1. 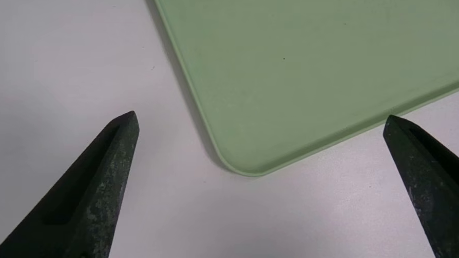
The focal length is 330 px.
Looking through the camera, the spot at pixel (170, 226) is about 274 mm away.
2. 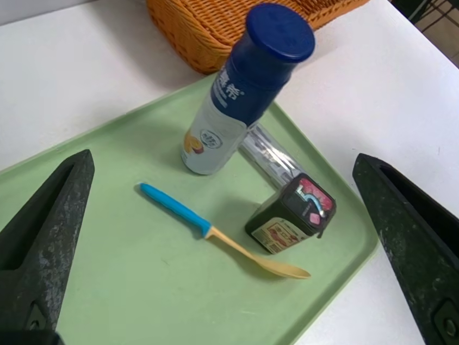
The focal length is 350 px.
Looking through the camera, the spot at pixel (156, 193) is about 323 mm away.
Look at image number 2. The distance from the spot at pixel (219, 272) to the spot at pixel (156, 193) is 93 mm.
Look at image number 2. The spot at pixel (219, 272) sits 324 mm from the camera.
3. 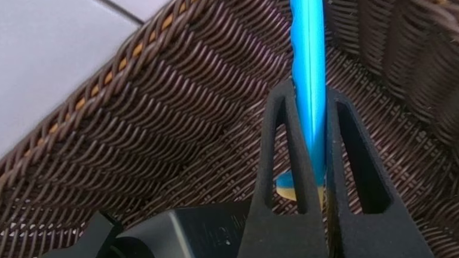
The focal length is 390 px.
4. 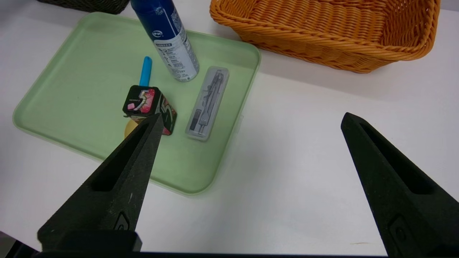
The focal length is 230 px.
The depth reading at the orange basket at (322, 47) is 320 mm.
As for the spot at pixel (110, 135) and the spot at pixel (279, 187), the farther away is the spot at pixel (110, 135).
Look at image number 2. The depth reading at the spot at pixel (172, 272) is 309 mm.
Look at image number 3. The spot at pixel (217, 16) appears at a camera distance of 200 mm.
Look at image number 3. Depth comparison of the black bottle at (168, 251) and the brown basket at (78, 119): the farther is the brown basket.
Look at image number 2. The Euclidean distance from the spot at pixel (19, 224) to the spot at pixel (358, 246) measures 374 mm.
